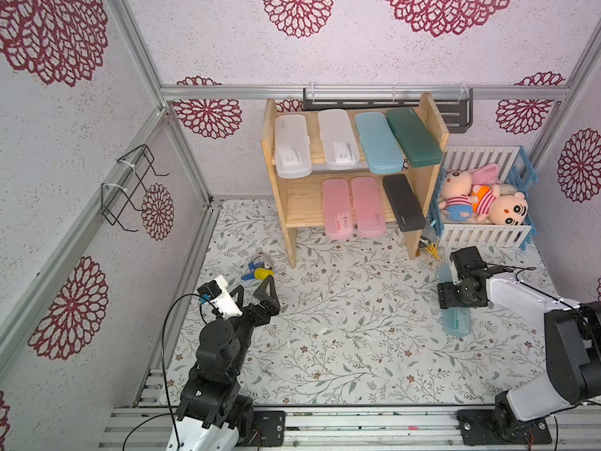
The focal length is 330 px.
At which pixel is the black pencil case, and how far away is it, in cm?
(407, 210), 89.0 cm
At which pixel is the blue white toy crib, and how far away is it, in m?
(517, 170), 1.178 m
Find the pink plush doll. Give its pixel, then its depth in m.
(459, 199), 1.062 m
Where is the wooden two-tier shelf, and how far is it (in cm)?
(428, 110), 78.5 cm
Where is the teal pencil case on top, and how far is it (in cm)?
(383, 152), 70.8 cm
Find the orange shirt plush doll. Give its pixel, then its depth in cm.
(489, 205), 105.2 cm
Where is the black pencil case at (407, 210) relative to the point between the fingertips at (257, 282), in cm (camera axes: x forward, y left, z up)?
13.6, -37.1, 17.2
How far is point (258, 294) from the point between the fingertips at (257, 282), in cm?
10.2
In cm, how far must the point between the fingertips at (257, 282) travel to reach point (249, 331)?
12.8
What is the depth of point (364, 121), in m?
0.791
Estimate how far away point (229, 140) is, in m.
1.083
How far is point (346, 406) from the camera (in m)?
0.794
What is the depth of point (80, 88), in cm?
68.5
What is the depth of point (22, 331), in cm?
53.3
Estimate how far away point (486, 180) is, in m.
1.146
